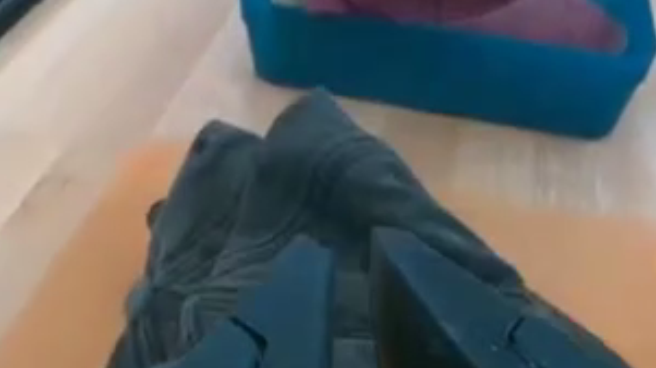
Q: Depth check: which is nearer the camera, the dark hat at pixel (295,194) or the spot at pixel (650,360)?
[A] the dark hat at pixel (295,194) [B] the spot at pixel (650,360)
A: A
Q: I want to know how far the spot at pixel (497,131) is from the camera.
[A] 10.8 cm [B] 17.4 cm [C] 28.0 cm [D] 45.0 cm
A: D
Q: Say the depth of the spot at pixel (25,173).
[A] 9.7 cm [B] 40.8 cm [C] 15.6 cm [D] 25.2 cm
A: B
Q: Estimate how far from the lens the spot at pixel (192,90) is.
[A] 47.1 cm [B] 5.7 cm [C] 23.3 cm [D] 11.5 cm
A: A
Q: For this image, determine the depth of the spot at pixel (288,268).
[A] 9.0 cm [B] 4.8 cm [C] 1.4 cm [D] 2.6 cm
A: A
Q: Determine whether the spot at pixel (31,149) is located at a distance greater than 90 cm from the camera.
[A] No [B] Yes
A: A
